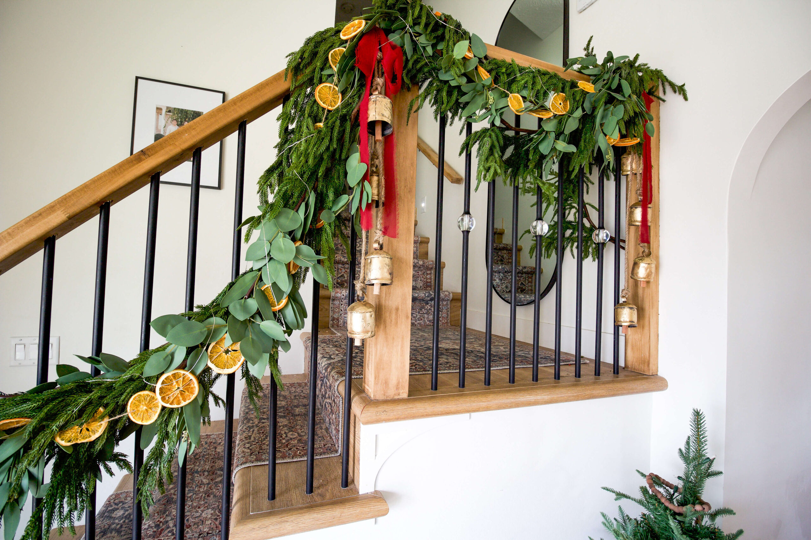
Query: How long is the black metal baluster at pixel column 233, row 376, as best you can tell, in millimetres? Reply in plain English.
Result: The actual length of the black metal baluster at pixel column 233, row 376 is close to 882 mm.
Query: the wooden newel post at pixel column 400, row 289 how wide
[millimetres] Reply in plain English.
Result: Edge to edge, the wooden newel post at pixel column 400, row 289 spans 102 mm.
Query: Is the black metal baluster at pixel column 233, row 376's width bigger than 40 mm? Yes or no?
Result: no
